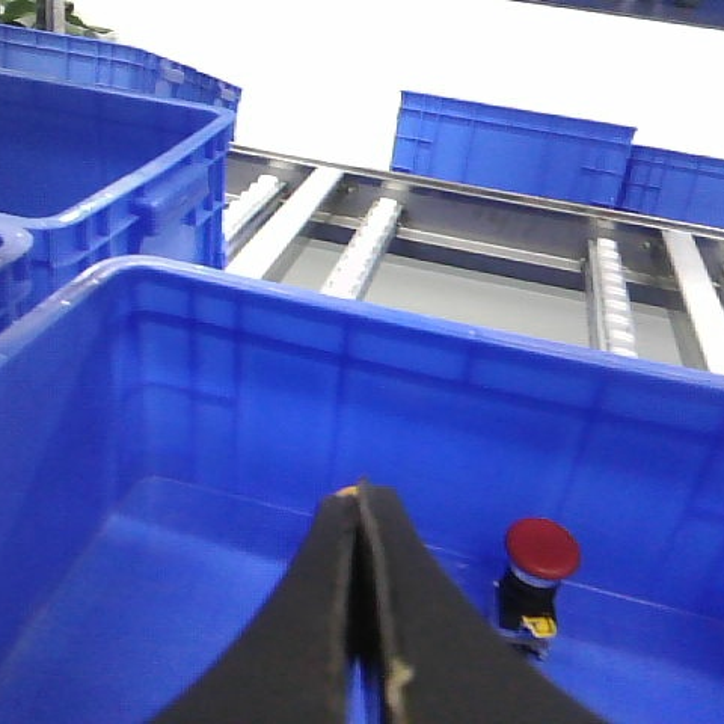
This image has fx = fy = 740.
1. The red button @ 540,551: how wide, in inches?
1.4
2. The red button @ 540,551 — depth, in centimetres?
37.1
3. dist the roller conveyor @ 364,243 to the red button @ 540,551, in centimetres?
53.0
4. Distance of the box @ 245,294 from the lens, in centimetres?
40.2
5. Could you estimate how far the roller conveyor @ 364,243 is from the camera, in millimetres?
846
